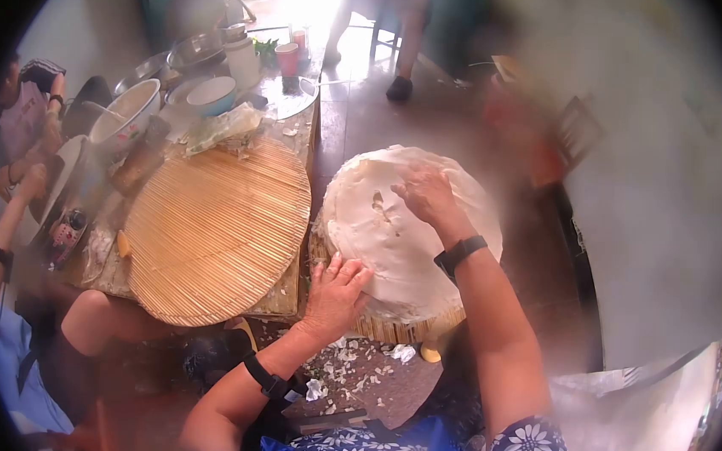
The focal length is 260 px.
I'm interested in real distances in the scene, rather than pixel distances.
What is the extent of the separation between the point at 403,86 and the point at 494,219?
3.904 feet

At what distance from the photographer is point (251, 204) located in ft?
1.464

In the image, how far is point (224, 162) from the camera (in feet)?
1.615

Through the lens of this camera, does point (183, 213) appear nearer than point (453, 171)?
Yes

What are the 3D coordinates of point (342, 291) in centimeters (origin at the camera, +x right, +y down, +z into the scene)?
(-2.8, 10.0, 38.8)

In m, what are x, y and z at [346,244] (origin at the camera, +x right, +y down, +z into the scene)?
(-0.026, 0.033, 0.465)

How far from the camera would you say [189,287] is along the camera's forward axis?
35.6cm

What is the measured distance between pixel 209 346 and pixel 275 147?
403mm

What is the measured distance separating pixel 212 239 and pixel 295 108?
1.247 ft

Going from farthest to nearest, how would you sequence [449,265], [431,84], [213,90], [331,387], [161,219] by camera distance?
[431,84], [331,387], [213,90], [161,219], [449,265]

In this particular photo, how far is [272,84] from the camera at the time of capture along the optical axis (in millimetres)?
652

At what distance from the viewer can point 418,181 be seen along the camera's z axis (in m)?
0.418

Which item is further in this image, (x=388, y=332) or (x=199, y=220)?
(x=388, y=332)

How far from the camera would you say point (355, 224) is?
18.83 inches

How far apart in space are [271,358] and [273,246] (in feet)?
0.590

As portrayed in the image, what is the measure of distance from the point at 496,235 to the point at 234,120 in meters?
0.610

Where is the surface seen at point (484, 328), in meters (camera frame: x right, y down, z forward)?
(0.150, 0.125, 0.274)

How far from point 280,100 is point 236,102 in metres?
0.121

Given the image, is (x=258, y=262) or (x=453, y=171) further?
(x=453, y=171)

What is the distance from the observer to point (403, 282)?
0.445 metres

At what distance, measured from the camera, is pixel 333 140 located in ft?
3.915

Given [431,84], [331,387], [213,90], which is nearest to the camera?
[213,90]

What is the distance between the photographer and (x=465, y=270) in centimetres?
33.0
